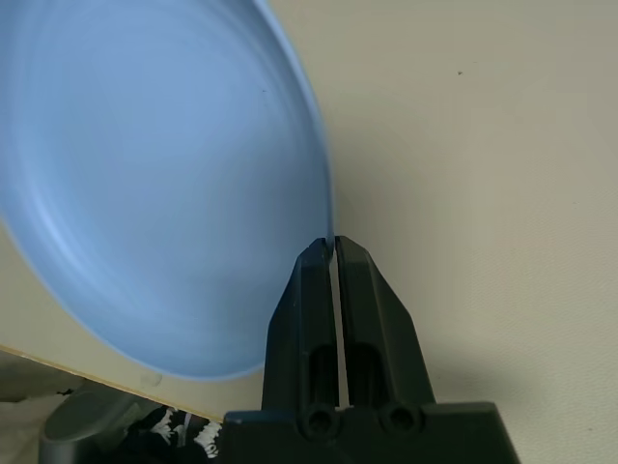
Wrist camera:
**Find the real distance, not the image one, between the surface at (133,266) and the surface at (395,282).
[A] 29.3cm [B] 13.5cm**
B

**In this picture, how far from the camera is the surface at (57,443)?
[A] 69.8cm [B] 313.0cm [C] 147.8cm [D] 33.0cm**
D

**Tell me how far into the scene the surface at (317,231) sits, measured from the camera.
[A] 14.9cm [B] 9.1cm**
A

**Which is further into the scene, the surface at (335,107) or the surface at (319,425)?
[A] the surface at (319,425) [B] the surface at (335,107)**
B

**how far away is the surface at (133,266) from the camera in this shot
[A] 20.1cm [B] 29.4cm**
A

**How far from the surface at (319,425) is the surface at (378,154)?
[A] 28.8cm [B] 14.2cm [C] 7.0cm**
B

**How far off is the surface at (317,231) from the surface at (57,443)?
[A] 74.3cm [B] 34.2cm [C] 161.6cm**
B

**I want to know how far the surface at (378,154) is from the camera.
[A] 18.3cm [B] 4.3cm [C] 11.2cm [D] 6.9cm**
A

